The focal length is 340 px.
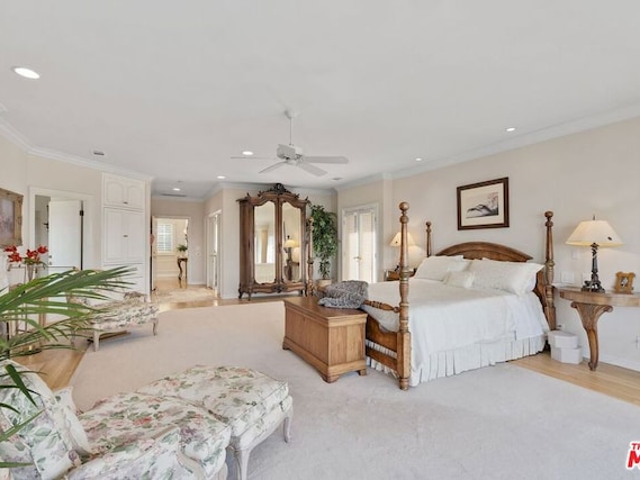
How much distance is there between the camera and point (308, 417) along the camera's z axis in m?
2.44

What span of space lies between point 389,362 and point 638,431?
1.70 meters

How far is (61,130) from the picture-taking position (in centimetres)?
409

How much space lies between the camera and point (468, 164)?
5071 millimetres

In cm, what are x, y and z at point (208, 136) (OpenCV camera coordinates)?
(-138, -128, 423)

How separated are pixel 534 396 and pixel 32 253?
4.97m

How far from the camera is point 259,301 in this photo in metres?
7.10

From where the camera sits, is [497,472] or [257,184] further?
[257,184]

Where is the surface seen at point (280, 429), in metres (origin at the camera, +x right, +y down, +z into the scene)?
(-0.27, 1.28, 2.30)

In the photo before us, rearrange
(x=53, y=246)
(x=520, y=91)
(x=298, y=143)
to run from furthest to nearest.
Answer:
(x=53, y=246) > (x=298, y=143) > (x=520, y=91)

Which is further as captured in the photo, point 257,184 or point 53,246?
point 257,184

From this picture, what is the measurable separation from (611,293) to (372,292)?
2243 mm

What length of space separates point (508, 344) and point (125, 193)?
21.3 ft

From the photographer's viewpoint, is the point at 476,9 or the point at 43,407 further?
the point at 476,9

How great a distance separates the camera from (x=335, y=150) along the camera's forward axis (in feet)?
15.9

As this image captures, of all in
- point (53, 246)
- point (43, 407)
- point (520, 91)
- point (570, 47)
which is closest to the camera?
point (43, 407)

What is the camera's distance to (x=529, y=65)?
2562 millimetres

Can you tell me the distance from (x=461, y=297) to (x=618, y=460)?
172 cm

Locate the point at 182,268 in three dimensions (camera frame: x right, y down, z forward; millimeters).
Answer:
(-4508, 917, 11249)

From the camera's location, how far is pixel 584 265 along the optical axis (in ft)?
12.2

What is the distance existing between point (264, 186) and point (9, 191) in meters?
4.46

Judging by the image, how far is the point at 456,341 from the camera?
318cm

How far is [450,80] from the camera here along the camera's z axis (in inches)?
110
